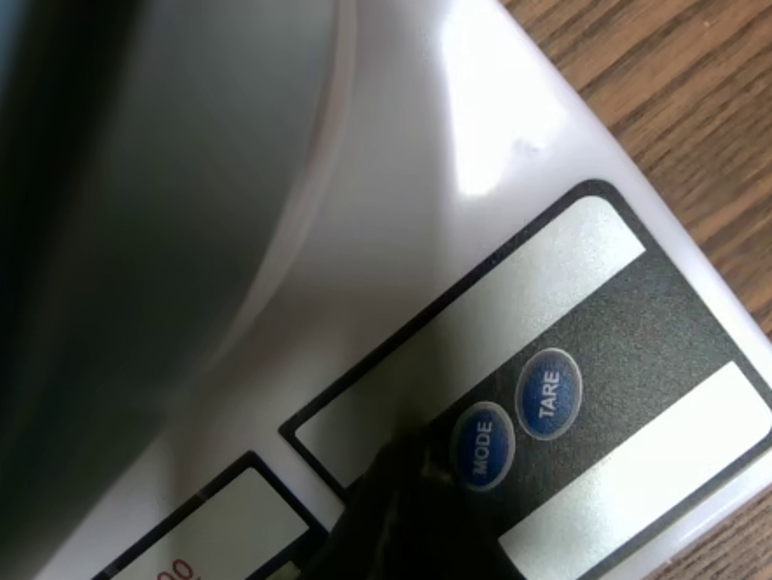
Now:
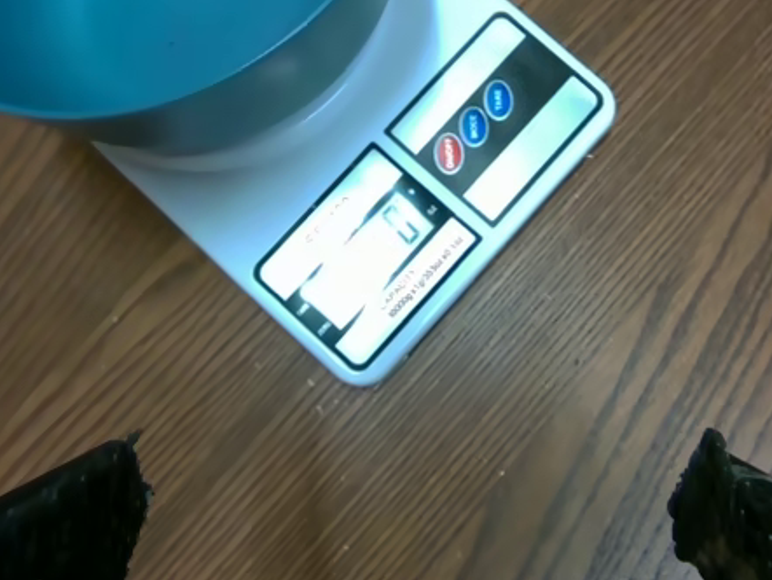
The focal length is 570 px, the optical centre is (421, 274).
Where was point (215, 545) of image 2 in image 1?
out of view
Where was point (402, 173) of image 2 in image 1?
[304, 521]
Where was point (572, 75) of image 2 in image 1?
[728, 359]
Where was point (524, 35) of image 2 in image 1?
[642, 247]
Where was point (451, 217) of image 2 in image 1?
out of view
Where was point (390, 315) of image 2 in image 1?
out of view
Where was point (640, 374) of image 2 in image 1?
out of view
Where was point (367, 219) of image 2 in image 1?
out of view
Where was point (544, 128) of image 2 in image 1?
[638, 471]
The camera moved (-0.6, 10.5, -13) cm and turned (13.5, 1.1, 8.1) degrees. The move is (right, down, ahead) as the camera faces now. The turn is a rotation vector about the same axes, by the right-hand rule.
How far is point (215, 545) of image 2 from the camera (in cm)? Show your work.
Match in image 1: out of view, so can't triangulate
Depth by eye ≈ 21.2 cm
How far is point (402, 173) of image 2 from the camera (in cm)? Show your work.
Match in image 1: (304, 521)
Lens distortion: small
Without the rotation = (304, 521) rotated by (-13.5, -1.1, -8.1) degrees = (326, 722)
Disparity in y = 722 − 173 = 549 px
Pixels from centre = 722 − 274 = 448 px
Depth = (focal length × move down − pixels from centre × move ahead) / disparity = (570 × 10.5 − 448 × (-13)) / 549 = (5985 − (-5824)) / 549 = 11809 / 549 = 21.5 cm
